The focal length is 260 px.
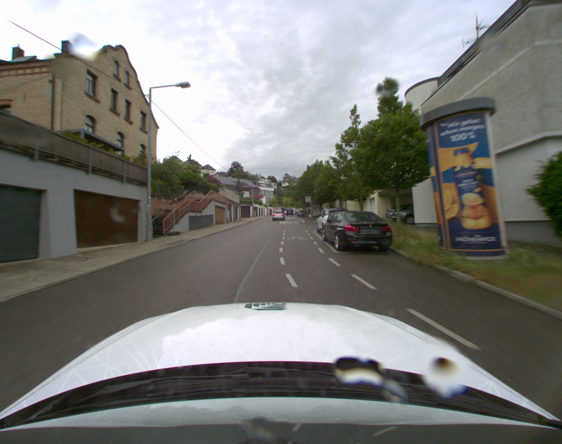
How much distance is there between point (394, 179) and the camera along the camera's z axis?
10948mm

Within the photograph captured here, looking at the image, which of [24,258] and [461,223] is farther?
[24,258]

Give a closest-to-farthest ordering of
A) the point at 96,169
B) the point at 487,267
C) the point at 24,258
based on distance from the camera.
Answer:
the point at 487,267
the point at 24,258
the point at 96,169

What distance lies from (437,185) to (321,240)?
6.07 metres

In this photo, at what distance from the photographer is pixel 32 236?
7717 millimetres

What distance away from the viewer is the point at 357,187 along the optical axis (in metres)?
17.4

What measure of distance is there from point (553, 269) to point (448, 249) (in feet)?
7.52

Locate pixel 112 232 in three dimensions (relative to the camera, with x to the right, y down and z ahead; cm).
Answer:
(-794, 48, 1149)

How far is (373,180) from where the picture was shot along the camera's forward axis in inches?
442

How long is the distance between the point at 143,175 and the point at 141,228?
2902 millimetres

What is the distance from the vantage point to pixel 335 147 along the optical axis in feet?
57.7

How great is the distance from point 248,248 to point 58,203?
686cm

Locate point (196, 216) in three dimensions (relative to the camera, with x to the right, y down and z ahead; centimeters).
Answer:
(-728, -51, 2128)

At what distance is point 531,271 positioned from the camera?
4.75 metres

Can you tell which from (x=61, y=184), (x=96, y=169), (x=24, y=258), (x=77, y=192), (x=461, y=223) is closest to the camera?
(x=461, y=223)

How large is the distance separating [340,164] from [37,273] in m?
16.9

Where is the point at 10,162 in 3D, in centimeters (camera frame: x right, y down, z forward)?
(-799, -173, 686)

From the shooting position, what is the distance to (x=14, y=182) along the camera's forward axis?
22.7ft

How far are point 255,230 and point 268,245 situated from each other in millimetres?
8988

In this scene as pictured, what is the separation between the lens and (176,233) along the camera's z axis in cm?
1606

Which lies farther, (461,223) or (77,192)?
(77,192)

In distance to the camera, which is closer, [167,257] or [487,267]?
[487,267]

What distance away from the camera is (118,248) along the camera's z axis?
10410 millimetres
